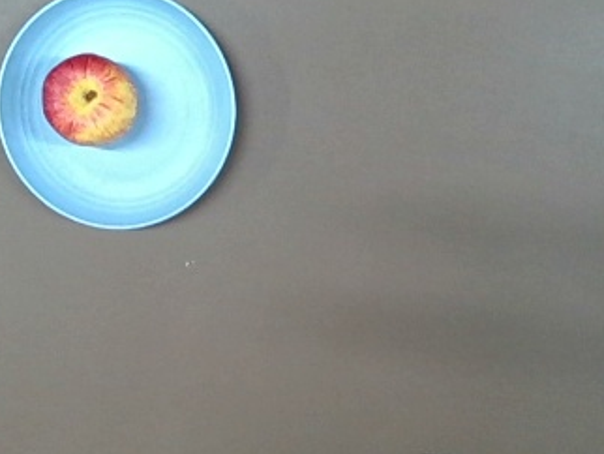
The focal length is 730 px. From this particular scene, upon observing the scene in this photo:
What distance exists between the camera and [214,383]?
0.661 metres

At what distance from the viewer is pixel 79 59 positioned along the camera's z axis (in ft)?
1.799

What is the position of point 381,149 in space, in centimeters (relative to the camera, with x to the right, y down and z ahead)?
(6.7, -6.6, 62.8)

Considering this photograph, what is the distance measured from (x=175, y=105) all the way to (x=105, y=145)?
0.226 ft

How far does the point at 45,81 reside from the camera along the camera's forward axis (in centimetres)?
55.2

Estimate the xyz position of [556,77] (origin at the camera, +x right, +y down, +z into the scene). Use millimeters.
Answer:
(212, -125, 622)

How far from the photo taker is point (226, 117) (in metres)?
0.601

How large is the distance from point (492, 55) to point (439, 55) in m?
0.044

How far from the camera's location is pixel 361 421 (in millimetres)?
670

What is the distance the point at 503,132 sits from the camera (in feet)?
2.063

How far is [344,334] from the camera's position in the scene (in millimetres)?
655

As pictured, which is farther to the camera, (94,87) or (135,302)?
(135,302)

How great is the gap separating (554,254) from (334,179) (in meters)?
0.202

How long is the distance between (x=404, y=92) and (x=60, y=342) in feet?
1.238

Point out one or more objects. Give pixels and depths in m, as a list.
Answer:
- apple (90, 102): 0.552 m

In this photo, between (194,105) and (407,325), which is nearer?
(194,105)

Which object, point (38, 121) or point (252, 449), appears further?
point (252, 449)

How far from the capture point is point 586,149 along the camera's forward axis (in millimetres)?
633
